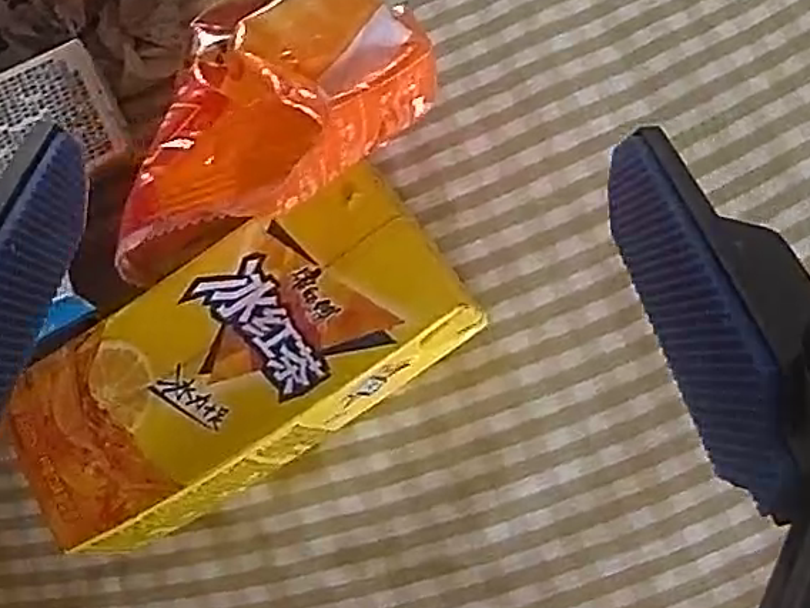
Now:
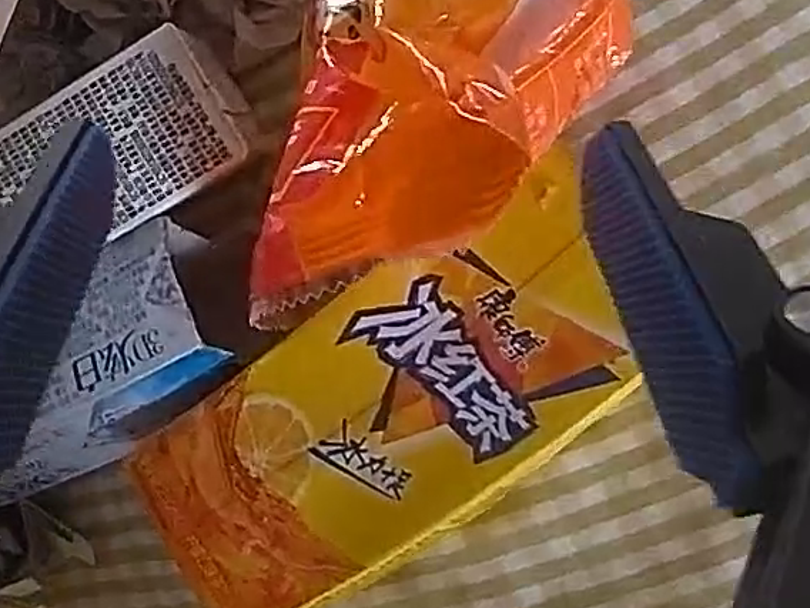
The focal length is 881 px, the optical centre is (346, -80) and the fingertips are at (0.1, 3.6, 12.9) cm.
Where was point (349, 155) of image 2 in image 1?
[207, 138]
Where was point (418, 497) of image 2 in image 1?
[233, 428]
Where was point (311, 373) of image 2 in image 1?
[156, 326]
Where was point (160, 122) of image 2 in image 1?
[61, 114]
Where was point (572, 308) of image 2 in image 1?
[364, 285]
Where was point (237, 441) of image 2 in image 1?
[91, 378]
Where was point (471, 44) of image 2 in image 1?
[307, 74]
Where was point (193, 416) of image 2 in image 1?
[56, 357]
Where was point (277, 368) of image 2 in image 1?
[129, 321]
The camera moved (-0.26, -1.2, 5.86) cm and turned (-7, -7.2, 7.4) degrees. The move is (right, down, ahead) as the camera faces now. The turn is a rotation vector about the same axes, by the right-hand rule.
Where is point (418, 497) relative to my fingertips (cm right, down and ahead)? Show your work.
In image 1: (233, 428)
Lens distortion: too large to triangulate
Estimated depth: about 14.8 cm
Right of the camera: about 1.4 cm
Down from the camera: about 11.5 cm
Offset = (right, down, depth) - fingertips = (1.4, 11.5, 14.8) - (0.1, 3.6, 12.9) = (1.3, 7.9, 1.9) cm
If I closed now, would that point be between the fingertips? no
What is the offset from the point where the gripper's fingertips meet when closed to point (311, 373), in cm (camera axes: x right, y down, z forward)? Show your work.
In image 1: (156, 326)
Lens distortion: noticeable, but triangulation still works here
Corrected for the turn = (156, 326) rotated by (7, 7.2, -7.4) degrees = (319, 210)
Shift in y = 210 - 373 = -163 px
Pixels from centre = 210 - (-80) = 290 px
Depth = (focal length * move down - pixels from centre * move ahead) / shift = (881 * (-1.2) - 290 * 5.86) / (-163) = (-1057.2 - 1699.4) / (-163) = -2756.6 / (-163) = 16.9 cm
Right of the camera: about -0.7 cm
Down from the camera: about 9.6 cm
Offset = (right, down, depth) - fingertips = (-0.7, 9.6, 16.9) - (0.1, 3.6, 12.9) = (-0.8, 6.0, 4.0) cm
If I closed now, would that point be between the fingertips? no
